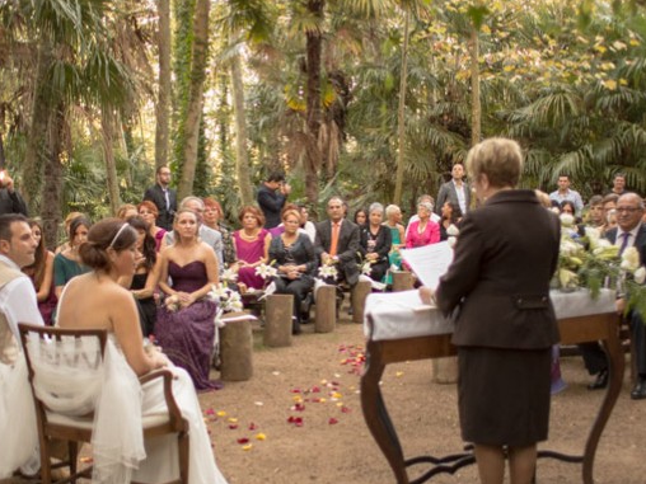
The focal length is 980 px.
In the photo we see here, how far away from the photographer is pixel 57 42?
11171 mm

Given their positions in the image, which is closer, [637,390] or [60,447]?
[60,447]

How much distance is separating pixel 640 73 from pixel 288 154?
24.1 ft

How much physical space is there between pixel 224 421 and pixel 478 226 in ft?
12.4

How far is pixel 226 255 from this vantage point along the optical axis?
55.4 ft

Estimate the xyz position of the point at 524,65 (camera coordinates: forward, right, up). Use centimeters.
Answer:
(1989, 404, 355)

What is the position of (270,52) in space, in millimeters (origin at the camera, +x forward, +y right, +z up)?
(17121, -924, 3306)

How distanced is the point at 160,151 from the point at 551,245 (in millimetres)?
13126

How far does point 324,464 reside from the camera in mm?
6459

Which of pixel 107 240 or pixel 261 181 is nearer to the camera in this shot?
pixel 107 240

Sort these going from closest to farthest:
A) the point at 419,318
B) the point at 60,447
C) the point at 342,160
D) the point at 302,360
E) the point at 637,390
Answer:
the point at 419,318 → the point at 60,447 → the point at 637,390 → the point at 302,360 → the point at 342,160

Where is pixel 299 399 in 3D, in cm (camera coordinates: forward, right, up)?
(849, -21, -136)

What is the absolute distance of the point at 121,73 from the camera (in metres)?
12.0

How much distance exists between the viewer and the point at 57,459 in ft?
20.9

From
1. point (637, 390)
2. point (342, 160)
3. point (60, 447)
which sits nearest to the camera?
point (60, 447)

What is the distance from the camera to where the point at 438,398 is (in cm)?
859

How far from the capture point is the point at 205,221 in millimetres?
11628

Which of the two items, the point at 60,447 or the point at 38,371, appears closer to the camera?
the point at 38,371

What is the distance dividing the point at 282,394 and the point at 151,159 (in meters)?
27.7

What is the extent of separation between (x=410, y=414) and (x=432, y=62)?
14879 millimetres

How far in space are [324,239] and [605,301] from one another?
8.02 meters

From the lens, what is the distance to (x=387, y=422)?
5069 millimetres

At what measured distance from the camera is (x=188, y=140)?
1548cm
